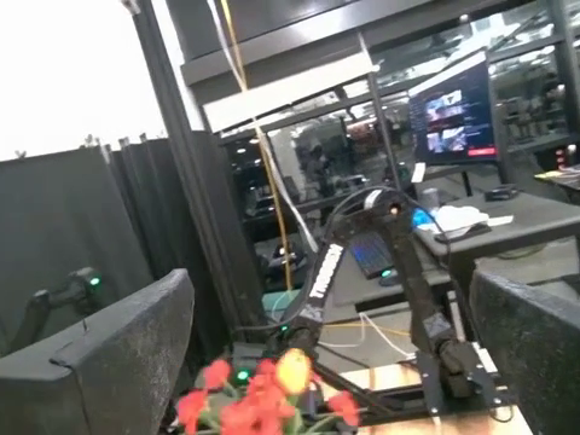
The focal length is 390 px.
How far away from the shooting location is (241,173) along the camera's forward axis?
3624 mm

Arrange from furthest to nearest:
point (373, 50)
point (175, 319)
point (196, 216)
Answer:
point (373, 50)
point (196, 216)
point (175, 319)

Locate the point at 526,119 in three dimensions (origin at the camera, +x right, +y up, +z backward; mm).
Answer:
(2047, 853, -3283)

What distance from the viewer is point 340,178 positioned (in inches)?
139.34

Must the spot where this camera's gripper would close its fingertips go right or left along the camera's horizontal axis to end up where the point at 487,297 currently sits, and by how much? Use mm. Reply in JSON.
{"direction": "right", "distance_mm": 35}

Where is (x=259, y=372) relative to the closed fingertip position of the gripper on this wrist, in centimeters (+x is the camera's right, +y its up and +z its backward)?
(-6.1, -21.9, -48.6)

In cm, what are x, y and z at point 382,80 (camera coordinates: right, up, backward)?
(81.4, 120.7, -339.3)

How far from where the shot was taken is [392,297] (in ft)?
3.663

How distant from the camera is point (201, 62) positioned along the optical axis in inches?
135.19

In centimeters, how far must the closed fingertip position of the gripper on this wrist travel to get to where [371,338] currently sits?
279.5

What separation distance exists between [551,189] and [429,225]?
5.161ft

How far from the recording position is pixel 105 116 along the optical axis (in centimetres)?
256.6

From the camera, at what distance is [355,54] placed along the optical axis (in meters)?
3.304

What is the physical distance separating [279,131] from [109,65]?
1449 millimetres

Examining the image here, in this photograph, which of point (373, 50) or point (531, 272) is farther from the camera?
point (373, 50)

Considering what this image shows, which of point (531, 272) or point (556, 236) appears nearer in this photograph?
point (556, 236)

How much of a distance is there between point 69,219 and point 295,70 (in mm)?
2163

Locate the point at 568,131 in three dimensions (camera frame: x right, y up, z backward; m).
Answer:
(2.413, 0.749, -3.264)

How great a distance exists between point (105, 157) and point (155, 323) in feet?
8.769

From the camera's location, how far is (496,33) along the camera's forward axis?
320.6cm

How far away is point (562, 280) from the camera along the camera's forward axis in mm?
2680

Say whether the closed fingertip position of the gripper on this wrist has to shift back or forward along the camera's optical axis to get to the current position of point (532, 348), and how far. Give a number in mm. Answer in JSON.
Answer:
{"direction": "back", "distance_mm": 29}

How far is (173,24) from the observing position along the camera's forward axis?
342.9 centimetres

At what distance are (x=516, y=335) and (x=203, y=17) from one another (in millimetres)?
3815

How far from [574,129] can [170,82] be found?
3702 mm

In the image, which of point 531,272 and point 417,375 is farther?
point 531,272

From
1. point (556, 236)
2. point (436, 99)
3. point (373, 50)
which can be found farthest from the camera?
point (373, 50)
